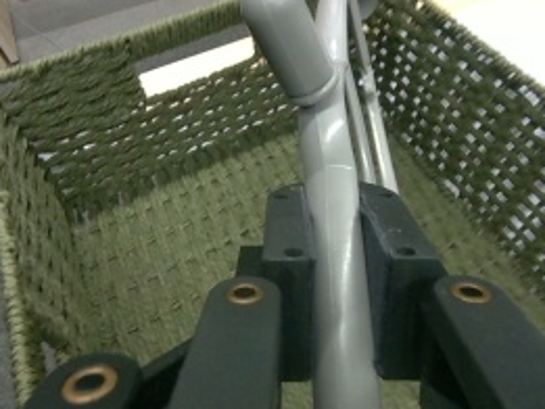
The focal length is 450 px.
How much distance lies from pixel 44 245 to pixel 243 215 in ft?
0.417

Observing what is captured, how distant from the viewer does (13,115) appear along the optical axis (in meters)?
0.263

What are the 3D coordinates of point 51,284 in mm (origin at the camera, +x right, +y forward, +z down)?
(-104, 218, 38)

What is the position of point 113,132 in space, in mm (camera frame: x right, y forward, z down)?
(-105, 304, -48)

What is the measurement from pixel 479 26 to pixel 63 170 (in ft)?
1.308

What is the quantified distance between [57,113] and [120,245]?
94 millimetres

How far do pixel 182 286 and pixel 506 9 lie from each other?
42.1 cm

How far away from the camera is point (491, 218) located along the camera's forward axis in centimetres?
28.5

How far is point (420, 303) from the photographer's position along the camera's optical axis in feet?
0.254

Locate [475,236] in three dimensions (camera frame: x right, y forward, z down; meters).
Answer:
(0.134, 0.294, 0.021)

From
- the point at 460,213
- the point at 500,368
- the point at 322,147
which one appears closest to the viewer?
the point at 500,368

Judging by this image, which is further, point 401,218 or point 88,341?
point 88,341

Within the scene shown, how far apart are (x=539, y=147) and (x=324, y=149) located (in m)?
0.168

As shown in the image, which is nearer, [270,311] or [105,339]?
[270,311]

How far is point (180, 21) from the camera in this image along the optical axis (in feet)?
0.882

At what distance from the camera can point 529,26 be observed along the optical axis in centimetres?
43.0

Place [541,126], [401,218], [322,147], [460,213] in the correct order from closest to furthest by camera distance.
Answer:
[401,218], [322,147], [541,126], [460,213]

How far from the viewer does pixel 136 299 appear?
289mm

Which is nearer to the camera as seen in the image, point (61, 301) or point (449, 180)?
point (61, 301)

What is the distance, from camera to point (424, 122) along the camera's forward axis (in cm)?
31.1

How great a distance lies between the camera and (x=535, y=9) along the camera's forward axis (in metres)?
0.443

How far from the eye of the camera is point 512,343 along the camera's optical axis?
0.060m
